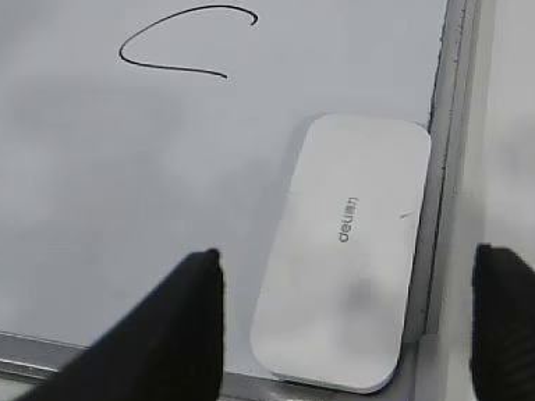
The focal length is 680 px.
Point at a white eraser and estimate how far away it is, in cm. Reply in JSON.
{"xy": [342, 248], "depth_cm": 29.3}
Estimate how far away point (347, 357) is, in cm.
27.2
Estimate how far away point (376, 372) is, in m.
0.269
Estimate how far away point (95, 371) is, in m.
0.080
